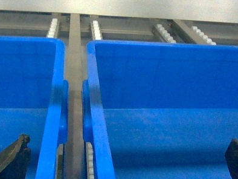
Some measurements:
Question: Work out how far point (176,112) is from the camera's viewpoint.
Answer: 56cm

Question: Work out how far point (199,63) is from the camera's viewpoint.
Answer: 51cm

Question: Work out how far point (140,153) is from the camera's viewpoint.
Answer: 46cm

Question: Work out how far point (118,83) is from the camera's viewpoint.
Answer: 50cm

